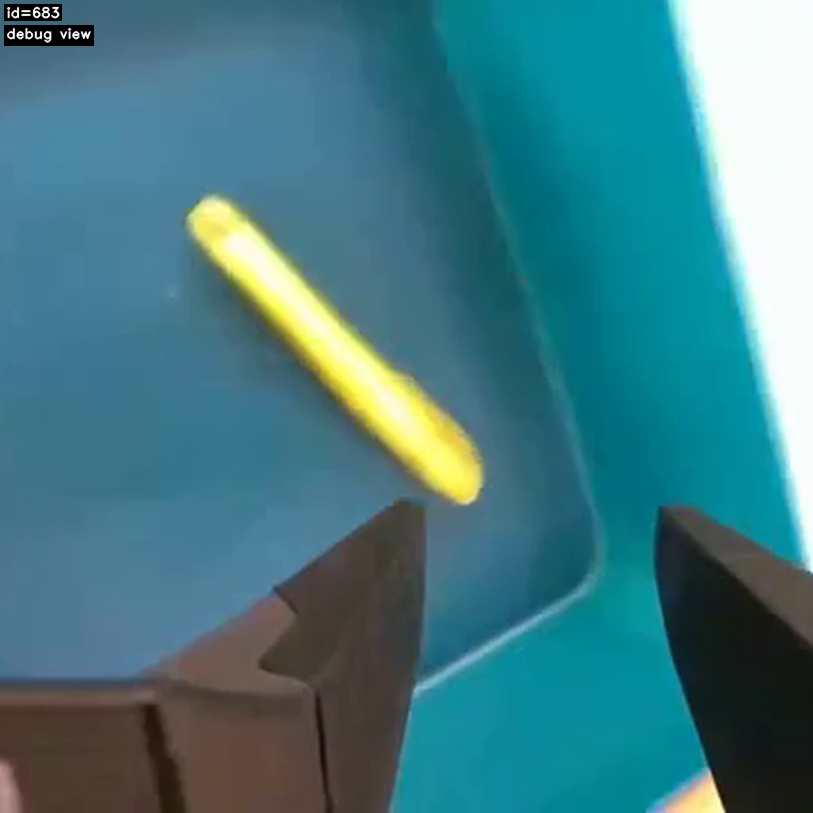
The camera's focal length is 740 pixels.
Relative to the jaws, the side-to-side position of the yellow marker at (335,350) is 42 millimeters to the left.
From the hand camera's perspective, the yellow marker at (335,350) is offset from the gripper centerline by 15 millimeters up.
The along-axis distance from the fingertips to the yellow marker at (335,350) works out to 54 millimeters.
